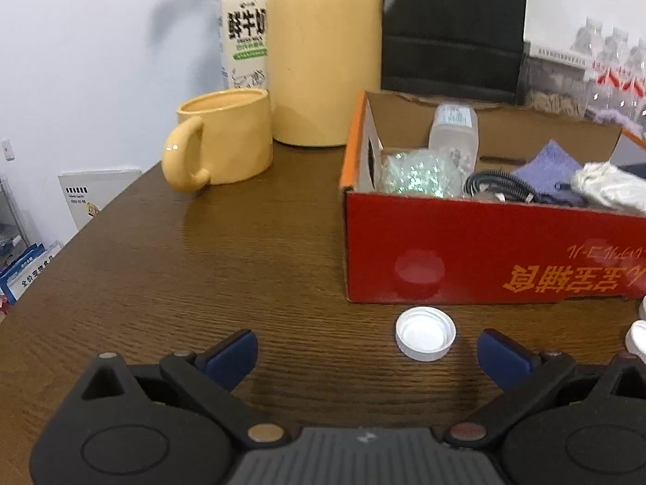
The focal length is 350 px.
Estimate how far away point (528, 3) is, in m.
0.44
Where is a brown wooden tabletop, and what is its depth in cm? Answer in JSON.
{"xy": [208, 261], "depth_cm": 22.0}
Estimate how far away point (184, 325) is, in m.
0.17
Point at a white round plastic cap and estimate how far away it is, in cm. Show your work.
Position in the image: (426, 333)
Edge pixels: (394, 334), (456, 334)
Apparent span = 456 - 394 = 62 px
Real span: about 3.1 cm
Depth = focal length * real span / apparent span = 350 * 3.1 / 62 = 17.5 cm
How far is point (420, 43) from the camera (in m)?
0.43
